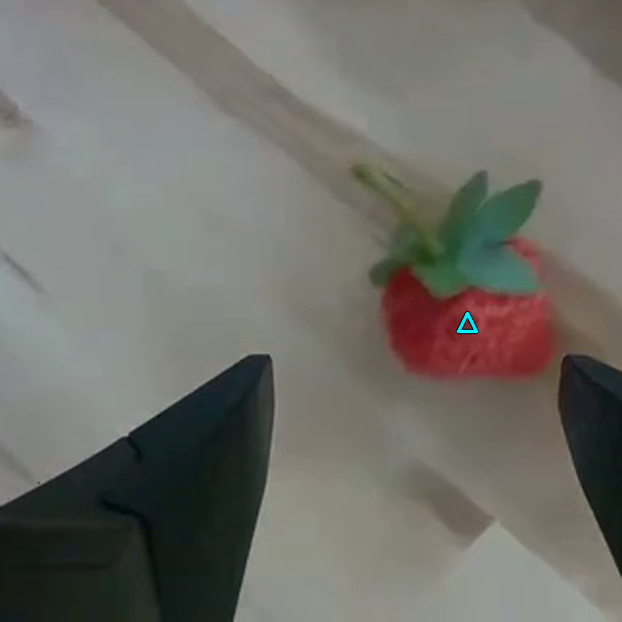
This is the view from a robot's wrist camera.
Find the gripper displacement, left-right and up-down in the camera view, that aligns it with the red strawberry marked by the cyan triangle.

Right by 0.6 centimeters, up by 0.9 centimeters.

